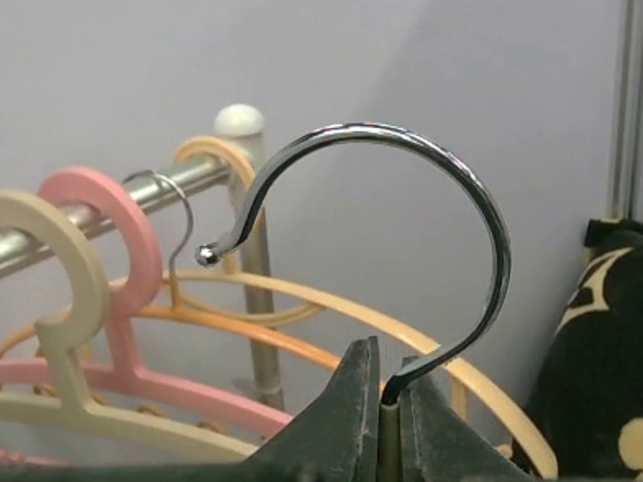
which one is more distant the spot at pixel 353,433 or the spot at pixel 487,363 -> The spot at pixel 487,363
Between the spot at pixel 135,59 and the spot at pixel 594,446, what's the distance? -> Approx. 56.9 cm
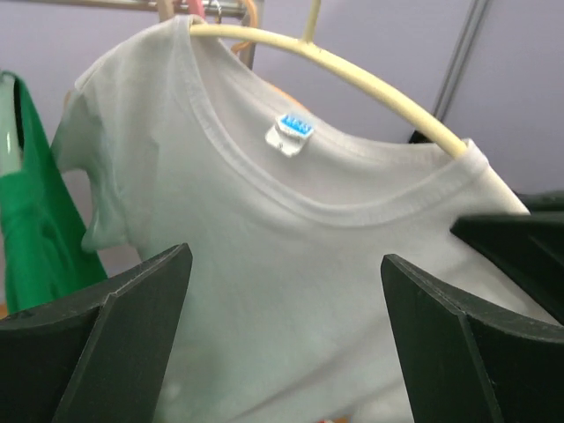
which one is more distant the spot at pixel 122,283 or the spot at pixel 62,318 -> The spot at pixel 122,283
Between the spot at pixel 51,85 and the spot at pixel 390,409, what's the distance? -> Approx. 62.4 cm
